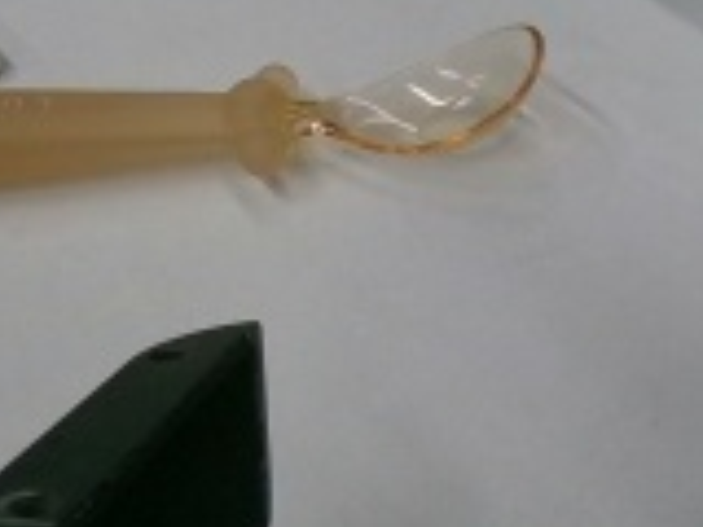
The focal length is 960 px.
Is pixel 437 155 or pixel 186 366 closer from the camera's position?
pixel 186 366

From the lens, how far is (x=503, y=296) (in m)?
0.160

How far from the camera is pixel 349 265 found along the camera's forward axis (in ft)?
0.565

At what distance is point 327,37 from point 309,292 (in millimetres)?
71

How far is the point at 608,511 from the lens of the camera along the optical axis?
0.131 m

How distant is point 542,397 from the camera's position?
0.146m

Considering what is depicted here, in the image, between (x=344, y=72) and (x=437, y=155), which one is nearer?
(x=437, y=155)

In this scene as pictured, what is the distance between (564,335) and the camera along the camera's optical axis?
0.500 feet

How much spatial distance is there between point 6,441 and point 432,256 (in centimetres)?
7.5

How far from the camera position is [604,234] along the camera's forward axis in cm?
16.4

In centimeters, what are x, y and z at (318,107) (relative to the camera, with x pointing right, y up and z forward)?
(-0.5, 3.0, 19.1)

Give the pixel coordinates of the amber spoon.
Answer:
[177, 116]

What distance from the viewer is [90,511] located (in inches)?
2.63

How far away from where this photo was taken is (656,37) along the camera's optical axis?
19.3 cm

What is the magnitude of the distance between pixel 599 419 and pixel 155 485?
85mm

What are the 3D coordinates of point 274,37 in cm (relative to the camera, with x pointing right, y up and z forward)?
(-1.6, 5.0, 21.9)

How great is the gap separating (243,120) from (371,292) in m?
0.044

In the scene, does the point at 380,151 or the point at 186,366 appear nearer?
the point at 186,366
